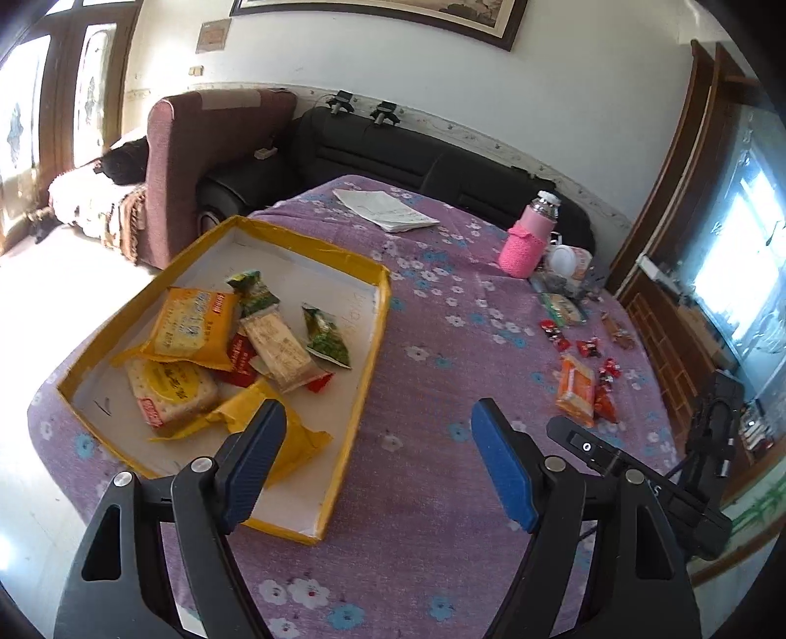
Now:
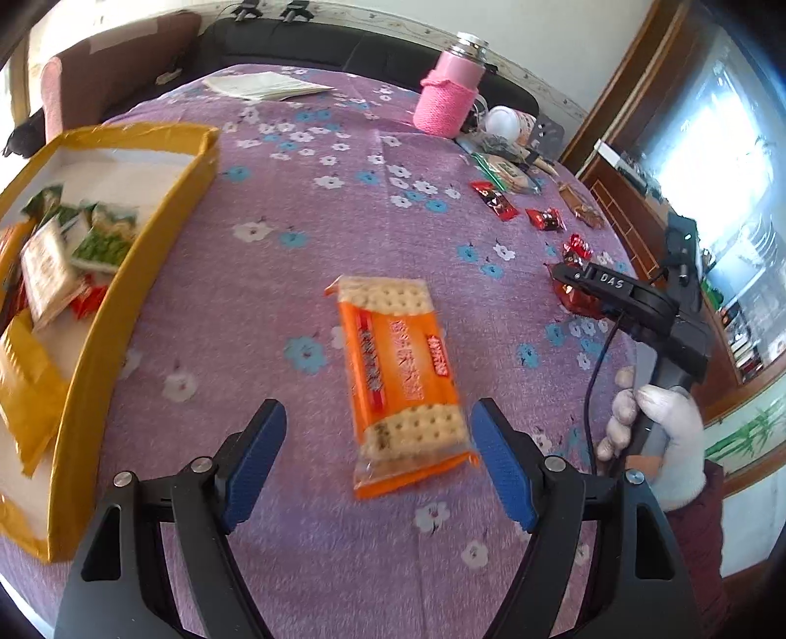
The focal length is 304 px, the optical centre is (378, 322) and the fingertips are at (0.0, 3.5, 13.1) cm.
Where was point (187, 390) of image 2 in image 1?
[396, 445]
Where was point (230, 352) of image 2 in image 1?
[417, 427]
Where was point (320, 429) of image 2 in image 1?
[467, 472]
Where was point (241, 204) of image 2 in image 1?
[406, 332]
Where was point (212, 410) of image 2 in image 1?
[412, 457]
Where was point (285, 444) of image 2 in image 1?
[450, 478]
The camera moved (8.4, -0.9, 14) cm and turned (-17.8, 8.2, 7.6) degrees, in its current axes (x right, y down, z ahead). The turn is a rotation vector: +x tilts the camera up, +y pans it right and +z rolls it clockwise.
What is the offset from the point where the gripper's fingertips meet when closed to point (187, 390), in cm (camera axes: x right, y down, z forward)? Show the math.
In image 1: (396, 445)
Lens distortion: too large to triangulate
Depth ≈ 12.9 cm
Right of the camera ≈ -9.6 cm
Down from the camera ≈ 3.4 cm
Offset = (right, down, depth) − fingertips = (-9.6, 3.4, 12.9) − (0.0, 3.5, 13.1) = (-9.6, -0.1, -0.2) cm
Would the fingertips close on that exact spot? no
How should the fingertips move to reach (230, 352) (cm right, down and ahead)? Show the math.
In image 1: (417, 427)
Lens distortion: too large to triangulate
Depth ≈ 14.8 cm
Right of the camera ≈ -7.9 cm
Down from the camera ≈ 1.6 cm
Offset = (right, down, depth) − fingertips = (-7.9, 1.6, 14.8) − (0.0, 3.5, 13.1) = (-7.9, -1.9, 1.7) cm
Would the fingertips close on that exact spot? no
